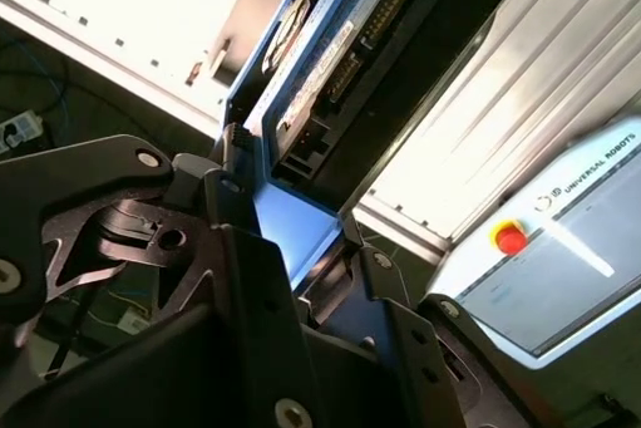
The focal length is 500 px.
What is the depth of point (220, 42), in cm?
48.9
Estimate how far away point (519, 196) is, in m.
0.532
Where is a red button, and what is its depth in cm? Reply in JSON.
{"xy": [509, 239], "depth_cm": 53.6}
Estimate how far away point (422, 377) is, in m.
0.088
